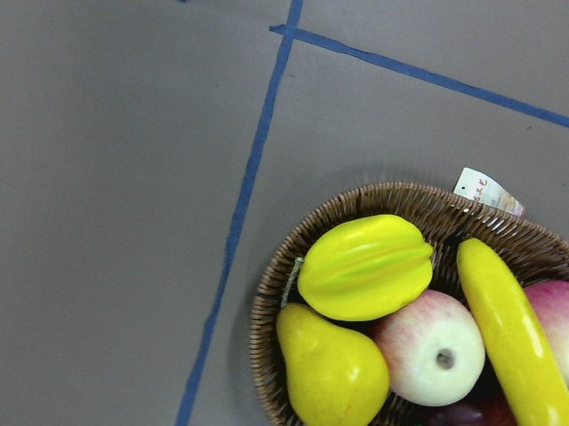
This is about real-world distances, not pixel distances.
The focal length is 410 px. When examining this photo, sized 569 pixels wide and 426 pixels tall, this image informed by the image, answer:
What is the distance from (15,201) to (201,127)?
0.152 meters

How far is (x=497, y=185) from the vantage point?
37.4 cm

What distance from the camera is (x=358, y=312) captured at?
285mm

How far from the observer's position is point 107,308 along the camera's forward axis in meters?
0.320

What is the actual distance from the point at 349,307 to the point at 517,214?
0.204 metres

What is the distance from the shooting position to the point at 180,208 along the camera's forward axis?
332 mm

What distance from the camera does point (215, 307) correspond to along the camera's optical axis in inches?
13.12

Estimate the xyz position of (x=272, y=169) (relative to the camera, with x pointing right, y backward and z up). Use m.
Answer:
(-0.011, -0.346, 0.035)

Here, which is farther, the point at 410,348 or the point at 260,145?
the point at 260,145

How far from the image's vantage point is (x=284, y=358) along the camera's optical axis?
310 millimetres

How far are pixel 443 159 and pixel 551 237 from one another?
0.108 metres

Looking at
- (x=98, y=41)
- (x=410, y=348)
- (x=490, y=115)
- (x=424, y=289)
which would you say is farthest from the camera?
(x=490, y=115)

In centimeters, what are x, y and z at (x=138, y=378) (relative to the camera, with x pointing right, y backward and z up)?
(-11.5, -32.2, -13.1)

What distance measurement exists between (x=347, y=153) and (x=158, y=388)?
0.247 metres

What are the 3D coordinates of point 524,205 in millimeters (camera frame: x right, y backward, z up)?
(223, -383, 6)

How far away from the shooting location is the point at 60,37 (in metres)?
0.322

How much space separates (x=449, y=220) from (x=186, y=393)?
0.254 metres

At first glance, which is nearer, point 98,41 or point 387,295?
point 387,295

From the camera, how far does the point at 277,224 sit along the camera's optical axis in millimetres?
344

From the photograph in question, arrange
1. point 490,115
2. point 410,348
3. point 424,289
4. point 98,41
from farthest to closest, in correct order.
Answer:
point 490,115 → point 98,41 → point 424,289 → point 410,348

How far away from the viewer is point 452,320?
0.934 feet

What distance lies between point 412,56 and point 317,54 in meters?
0.088
